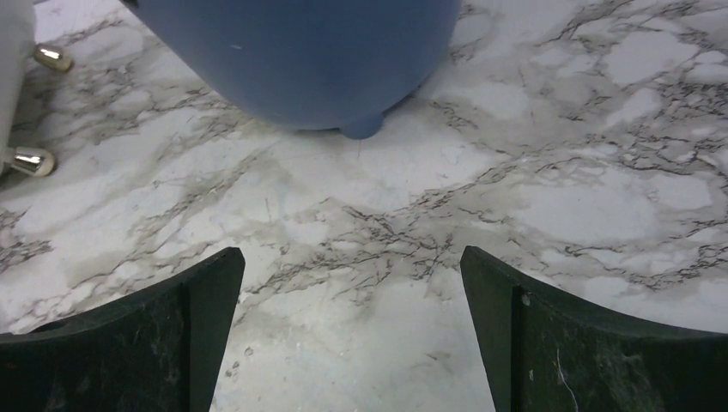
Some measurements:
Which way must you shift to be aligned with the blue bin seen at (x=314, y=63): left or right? My answer: left.
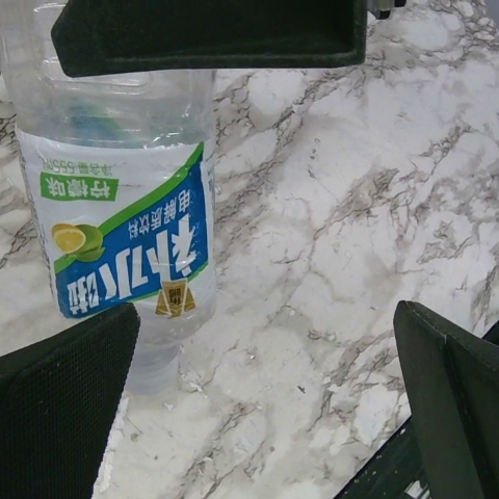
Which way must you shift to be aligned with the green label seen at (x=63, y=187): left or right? My answer: left.
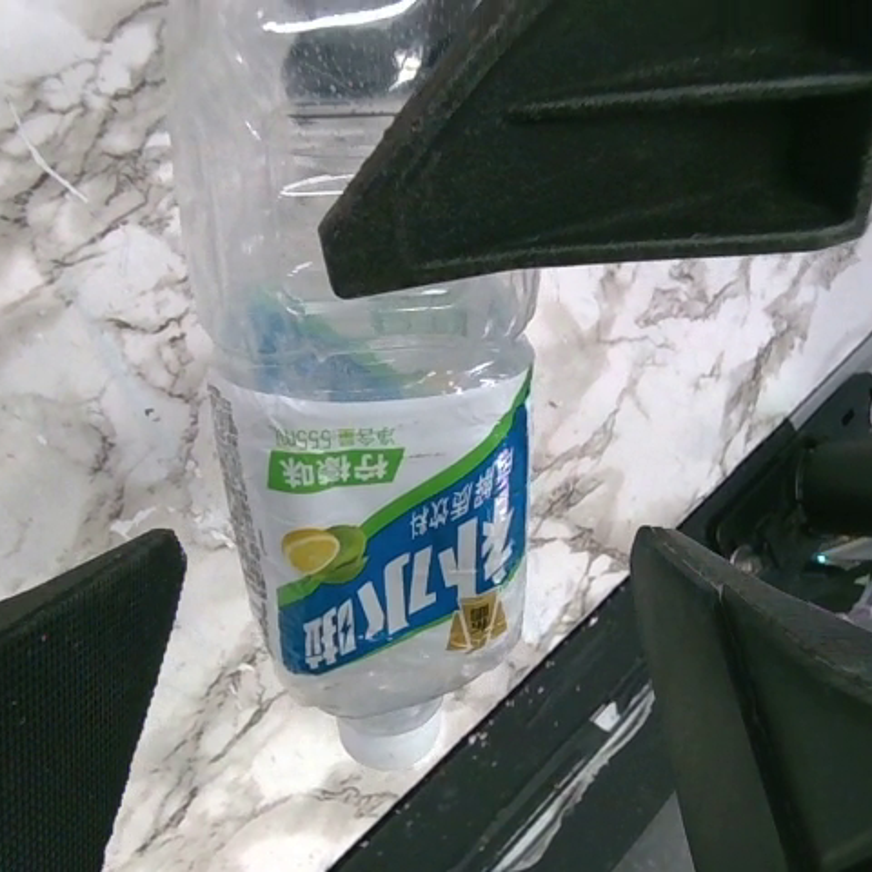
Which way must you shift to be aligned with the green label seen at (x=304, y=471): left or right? My answer: left.
